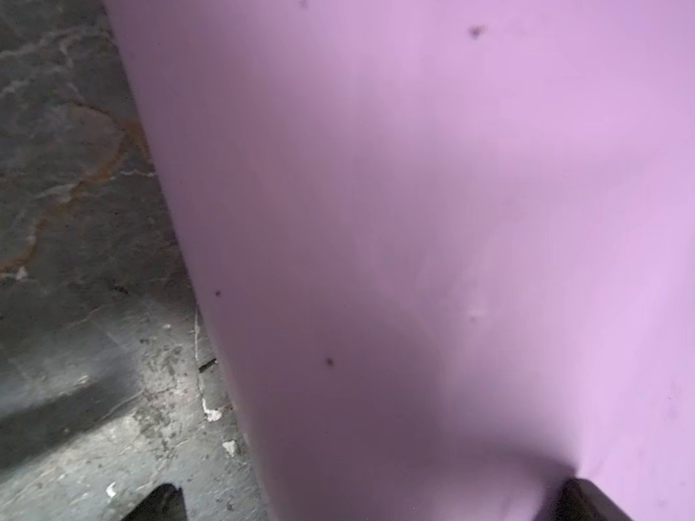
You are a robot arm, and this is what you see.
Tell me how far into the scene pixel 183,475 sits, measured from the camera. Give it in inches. Looks like 5.0 inches.
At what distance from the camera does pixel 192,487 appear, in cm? About 12.9 centimetres.
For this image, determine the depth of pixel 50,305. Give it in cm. Roughly 10.1 centimetres from the viewpoint.
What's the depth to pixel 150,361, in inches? 4.5 inches.
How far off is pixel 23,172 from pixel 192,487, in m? It's about 0.088 metres.
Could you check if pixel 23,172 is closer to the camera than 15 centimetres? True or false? True.
